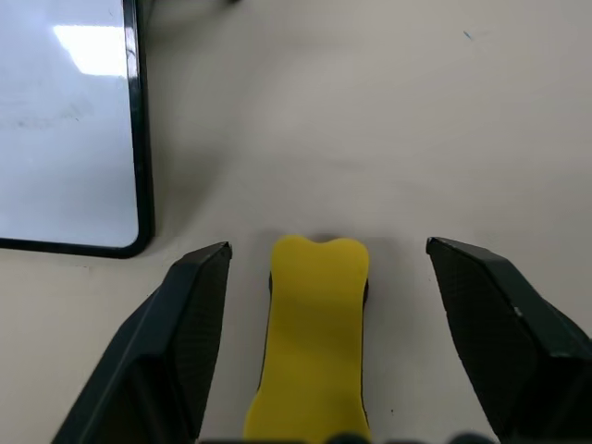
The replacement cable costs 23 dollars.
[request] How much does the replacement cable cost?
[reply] The replacement cable costs 23 dollars.
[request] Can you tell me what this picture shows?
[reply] Two dark gripper fingers are on either side of a yellow object with dark edges on a pale surface, with part of a black-framed white board at the upper left.
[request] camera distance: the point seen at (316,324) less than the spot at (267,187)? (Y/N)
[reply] Y.
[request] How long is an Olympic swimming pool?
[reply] 50 metres
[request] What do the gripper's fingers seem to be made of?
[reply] Plastic or rubber
